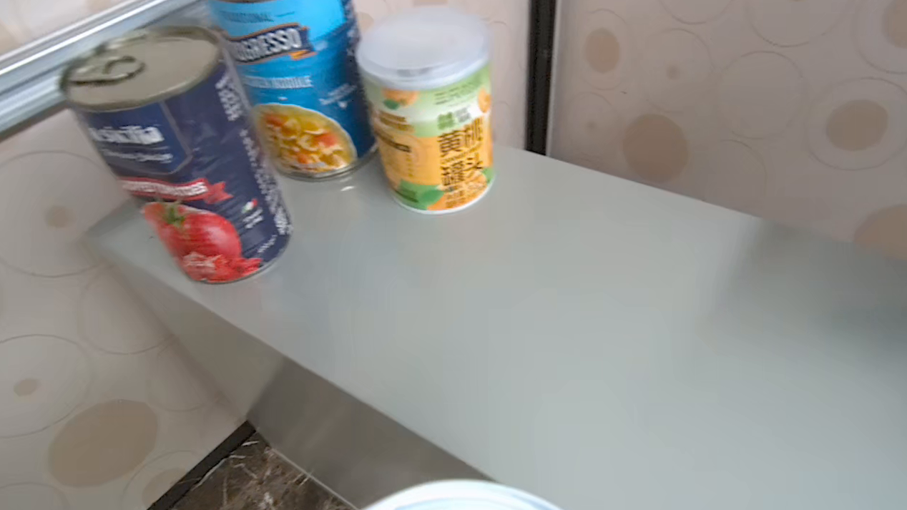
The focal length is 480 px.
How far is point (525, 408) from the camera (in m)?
0.226
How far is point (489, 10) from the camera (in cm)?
65.9
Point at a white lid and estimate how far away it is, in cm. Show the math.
Location: (425, 46)
Endpoints: (358, 48), (488, 48)
Apparent size = 488 − 358 = 130 px
True size ≈ 7.0 cm
Depth = focal length × true size ÷ apparent size = 480 × 7.0 ÷ 130 = 25.8 cm
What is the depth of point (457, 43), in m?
0.255
